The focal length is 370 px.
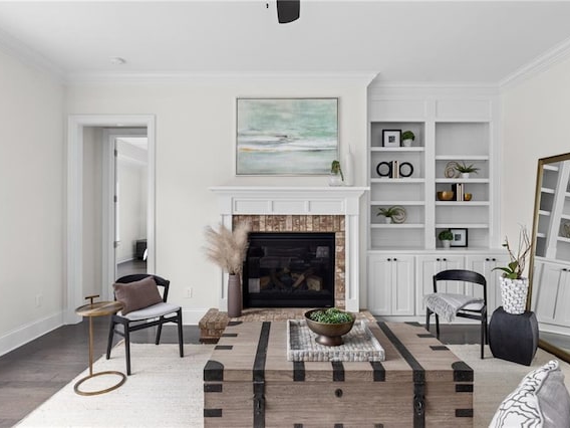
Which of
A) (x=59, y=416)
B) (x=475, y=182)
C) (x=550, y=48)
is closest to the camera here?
(x=59, y=416)

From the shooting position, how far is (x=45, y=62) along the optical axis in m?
3.67

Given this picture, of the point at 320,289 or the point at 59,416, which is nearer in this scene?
the point at 59,416

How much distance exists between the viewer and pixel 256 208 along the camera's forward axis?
396 cm

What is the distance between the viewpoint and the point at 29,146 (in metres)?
3.51

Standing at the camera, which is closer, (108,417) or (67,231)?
(108,417)

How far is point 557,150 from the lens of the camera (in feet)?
11.7

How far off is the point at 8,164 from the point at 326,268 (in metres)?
3.21

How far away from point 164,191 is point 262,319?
1.76 m

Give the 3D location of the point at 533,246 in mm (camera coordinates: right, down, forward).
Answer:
(2392, 314, 3660)

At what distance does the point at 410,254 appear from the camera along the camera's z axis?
13.8 feet

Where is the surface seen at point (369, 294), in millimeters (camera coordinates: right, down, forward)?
(950, 907, 4216)

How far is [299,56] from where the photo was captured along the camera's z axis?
3632mm

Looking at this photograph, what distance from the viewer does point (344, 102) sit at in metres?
4.15

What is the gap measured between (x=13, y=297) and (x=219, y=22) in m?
3.00

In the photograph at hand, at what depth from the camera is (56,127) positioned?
13.0 feet

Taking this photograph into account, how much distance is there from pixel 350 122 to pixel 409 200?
49.7 inches

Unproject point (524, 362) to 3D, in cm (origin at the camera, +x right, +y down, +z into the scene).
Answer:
(193, 120, 307)

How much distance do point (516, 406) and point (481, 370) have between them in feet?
7.46

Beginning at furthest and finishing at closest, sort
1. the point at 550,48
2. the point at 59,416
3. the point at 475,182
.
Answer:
the point at 475,182
the point at 550,48
the point at 59,416

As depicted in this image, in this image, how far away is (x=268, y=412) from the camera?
1.90 meters

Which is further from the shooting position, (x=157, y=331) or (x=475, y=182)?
(x=475, y=182)

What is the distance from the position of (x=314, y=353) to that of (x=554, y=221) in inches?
109
